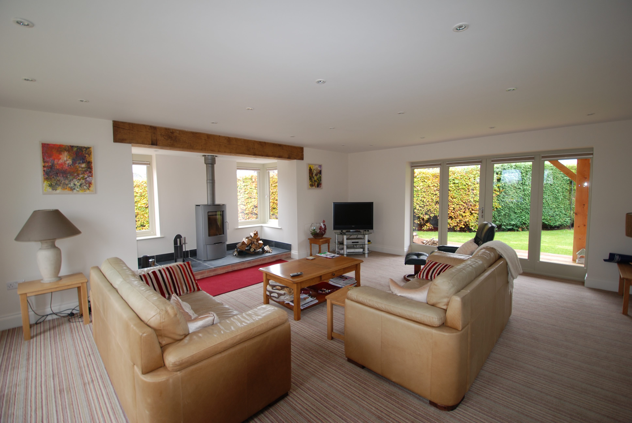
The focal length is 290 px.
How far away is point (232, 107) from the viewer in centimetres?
321

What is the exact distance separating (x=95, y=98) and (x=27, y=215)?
5.58 feet

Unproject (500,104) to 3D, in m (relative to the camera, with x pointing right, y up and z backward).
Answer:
(2.03, 1.18, -3.16)

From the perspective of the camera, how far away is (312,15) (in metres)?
1.54

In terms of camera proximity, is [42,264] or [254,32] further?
[42,264]

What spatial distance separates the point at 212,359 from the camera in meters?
1.65

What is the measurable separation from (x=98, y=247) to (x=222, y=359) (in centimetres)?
311

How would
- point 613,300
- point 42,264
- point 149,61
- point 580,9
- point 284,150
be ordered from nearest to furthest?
1. point 580,9
2. point 149,61
3. point 42,264
4. point 613,300
5. point 284,150

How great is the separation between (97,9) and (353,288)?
2.54m

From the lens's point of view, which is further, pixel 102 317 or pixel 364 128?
pixel 364 128

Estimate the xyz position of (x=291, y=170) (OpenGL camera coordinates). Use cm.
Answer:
(-54, 90, -634)

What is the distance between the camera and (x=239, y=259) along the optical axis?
5980 millimetres

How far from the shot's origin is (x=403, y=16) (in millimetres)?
1552

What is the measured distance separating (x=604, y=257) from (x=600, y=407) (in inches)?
131

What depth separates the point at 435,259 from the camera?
3.74 m

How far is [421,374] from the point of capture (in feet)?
6.59

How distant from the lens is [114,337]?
1.96m

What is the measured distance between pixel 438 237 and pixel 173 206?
5.67 metres

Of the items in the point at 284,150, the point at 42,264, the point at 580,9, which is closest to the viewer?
the point at 580,9

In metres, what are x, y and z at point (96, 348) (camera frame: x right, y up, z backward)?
(-2.15, -1.34, -2.83)

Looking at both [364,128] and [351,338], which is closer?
[351,338]

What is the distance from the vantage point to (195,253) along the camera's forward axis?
6332 mm

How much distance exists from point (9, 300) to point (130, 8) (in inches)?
147
